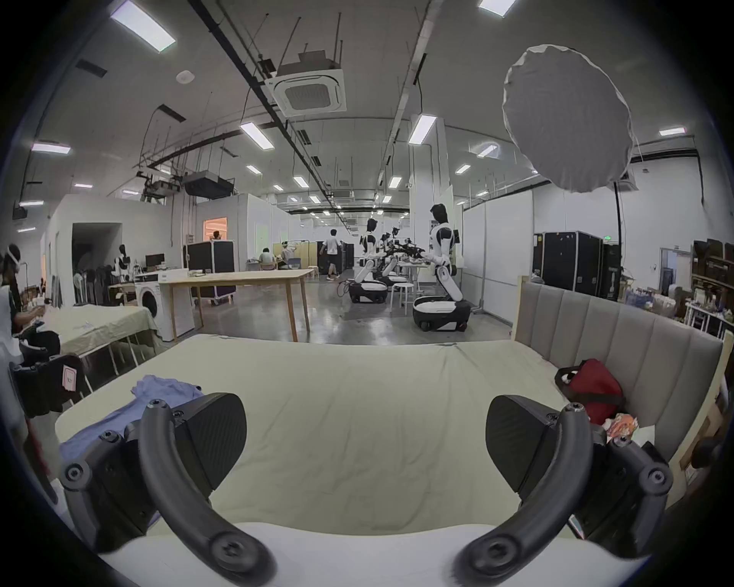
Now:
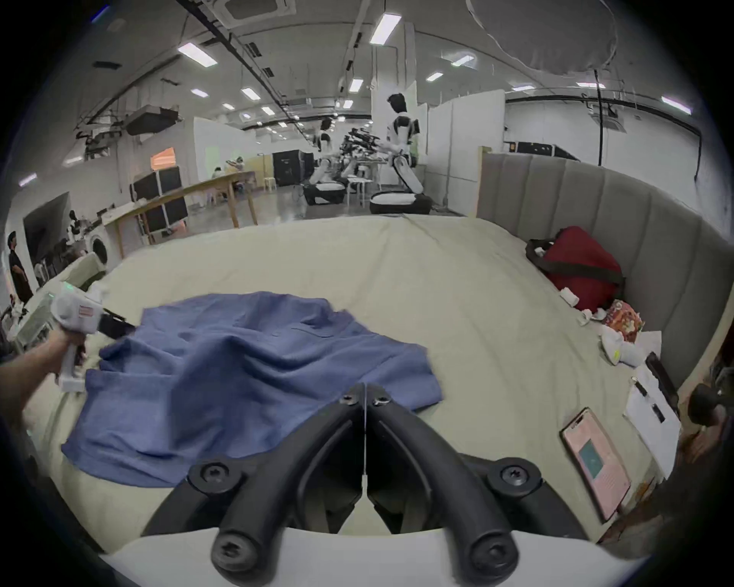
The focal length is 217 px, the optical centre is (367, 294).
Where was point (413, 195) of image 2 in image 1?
[453, 303]
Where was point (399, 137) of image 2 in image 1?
[442, 249]
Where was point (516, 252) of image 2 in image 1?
[549, 386]
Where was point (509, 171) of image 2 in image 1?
[544, 303]
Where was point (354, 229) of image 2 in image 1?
[420, 364]
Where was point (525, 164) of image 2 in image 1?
[558, 298]
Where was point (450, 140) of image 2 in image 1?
[485, 243]
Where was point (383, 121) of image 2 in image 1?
[420, 219]
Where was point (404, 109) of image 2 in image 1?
[445, 220]
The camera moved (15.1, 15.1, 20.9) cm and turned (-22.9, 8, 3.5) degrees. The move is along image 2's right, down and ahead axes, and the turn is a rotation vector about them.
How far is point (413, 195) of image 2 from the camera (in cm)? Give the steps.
Same point in image 1: (453, 303)
Lens distortion: too large to triangulate
Depth by eye ≈ 221.8 cm
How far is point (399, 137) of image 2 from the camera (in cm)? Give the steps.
Same point in image 1: (442, 249)
Lens distortion: too large to triangulate
Depth by eye ≈ 182.6 cm
